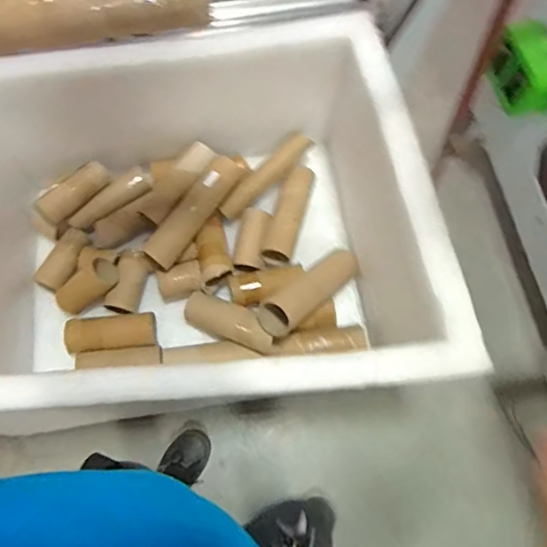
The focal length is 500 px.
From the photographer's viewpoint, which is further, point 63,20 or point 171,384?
point 171,384

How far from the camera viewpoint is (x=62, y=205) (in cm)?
125.4

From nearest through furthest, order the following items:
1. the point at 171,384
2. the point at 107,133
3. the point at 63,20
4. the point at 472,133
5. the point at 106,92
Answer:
the point at 63,20
the point at 171,384
the point at 106,92
the point at 107,133
the point at 472,133

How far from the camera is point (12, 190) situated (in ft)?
3.46

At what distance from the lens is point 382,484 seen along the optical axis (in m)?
1.29

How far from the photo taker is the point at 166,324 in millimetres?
1246

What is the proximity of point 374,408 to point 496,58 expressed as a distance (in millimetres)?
895

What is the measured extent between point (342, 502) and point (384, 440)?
17.7 cm

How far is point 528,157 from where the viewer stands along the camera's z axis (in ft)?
4.10

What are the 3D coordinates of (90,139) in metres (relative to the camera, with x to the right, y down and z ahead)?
(-0.442, -0.323, 1.161)

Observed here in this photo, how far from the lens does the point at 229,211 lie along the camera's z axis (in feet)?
4.32

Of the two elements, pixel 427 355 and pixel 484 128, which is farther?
pixel 484 128

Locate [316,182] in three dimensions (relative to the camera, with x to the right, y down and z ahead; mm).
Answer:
(113, -249, 1363)

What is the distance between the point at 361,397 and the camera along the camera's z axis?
1317mm

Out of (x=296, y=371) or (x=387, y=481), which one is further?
(x=387, y=481)

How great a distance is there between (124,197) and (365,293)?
0.70 meters

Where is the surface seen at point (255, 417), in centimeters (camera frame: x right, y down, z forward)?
(-4.9, 36.0, 131.3)

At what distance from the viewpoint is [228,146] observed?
4.718 feet

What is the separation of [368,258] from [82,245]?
75.0 cm

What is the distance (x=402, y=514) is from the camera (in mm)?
1276

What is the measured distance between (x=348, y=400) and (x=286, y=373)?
543mm

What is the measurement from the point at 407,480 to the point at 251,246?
67.6cm

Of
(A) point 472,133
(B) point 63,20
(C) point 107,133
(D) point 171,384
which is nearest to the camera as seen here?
(B) point 63,20
